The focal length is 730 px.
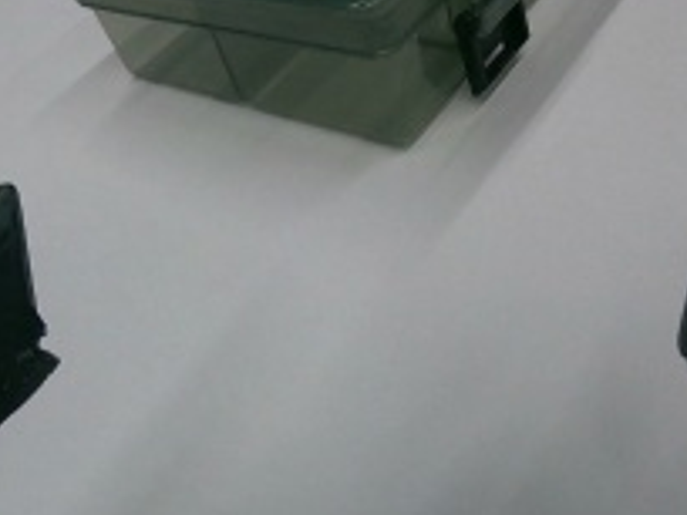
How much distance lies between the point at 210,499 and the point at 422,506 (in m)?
0.04

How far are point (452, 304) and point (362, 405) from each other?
0.03 metres

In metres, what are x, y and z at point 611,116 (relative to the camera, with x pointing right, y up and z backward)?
(0.069, 0.037, -0.192)

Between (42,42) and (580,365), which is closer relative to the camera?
(580,365)

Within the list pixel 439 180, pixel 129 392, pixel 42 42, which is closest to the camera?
pixel 129 392

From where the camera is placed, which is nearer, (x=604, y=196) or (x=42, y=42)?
(x=604, y=196)

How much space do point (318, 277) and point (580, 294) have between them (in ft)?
0.20

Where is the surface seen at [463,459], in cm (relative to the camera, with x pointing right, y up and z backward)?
(2.2, -3.8, -13.9)

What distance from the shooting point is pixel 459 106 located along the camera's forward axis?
211 mm

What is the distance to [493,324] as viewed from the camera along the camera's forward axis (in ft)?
0.52

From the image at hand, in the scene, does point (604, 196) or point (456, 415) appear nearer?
point (456, 415)

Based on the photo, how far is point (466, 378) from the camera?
0.15 meters

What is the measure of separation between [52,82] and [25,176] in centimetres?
6.0

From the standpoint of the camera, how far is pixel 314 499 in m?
0.14

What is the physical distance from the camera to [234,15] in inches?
7.79

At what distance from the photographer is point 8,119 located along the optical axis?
27.4 cm

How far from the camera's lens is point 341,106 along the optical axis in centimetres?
20.5

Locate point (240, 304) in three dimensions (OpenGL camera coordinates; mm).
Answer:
(-25, -12, -180)

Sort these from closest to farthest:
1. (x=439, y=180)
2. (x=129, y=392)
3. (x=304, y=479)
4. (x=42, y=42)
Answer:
(x=304, y=479), (x=129, y=392), (x=439, y=180), (x=42, y=42)

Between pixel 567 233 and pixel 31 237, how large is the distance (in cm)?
15.5

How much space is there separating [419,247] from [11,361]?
10.9cm

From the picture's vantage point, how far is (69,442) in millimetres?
164

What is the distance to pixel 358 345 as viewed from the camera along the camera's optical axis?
16.3cm
